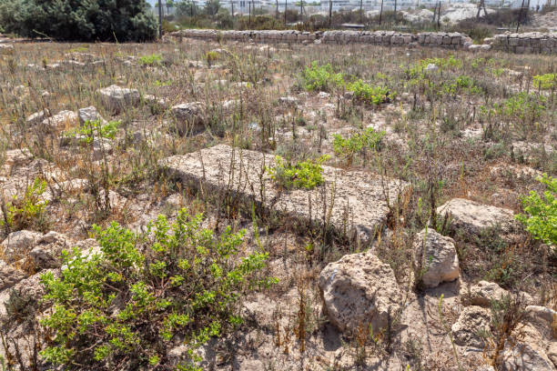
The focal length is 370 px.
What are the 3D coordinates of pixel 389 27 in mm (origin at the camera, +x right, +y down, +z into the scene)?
(6786, -9612, 22312)

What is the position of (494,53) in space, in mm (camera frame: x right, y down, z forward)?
(8610, -5275, 14602)

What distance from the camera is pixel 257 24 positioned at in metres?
26.0

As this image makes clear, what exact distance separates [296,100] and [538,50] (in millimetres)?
14422

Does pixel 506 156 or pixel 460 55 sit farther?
pixel 460 55

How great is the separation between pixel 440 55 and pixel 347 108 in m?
8.18

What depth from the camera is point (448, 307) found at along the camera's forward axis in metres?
2.68

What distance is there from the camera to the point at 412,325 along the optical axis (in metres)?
2.53

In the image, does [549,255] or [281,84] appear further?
[281,84]

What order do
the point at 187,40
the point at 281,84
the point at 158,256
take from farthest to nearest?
the point at 187,40 > the point at 281,84 > the point at 158,256

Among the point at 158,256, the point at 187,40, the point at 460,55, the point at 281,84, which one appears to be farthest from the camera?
the point at 187,40

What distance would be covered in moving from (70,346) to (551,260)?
11.9 ft

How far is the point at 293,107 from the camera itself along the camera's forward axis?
7.04 meters

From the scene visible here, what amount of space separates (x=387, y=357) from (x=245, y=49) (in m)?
12.9

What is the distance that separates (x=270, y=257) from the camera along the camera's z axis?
3.21 meters

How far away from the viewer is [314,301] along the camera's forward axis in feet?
8.91

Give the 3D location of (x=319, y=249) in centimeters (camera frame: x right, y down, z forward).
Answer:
(35, 55, 314)

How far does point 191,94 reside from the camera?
7.36m

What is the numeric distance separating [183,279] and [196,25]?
2932cm

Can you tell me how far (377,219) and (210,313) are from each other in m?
1.69

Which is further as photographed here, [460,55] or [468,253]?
[460,55]

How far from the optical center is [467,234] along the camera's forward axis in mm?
3271

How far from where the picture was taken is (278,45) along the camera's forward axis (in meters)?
16.2
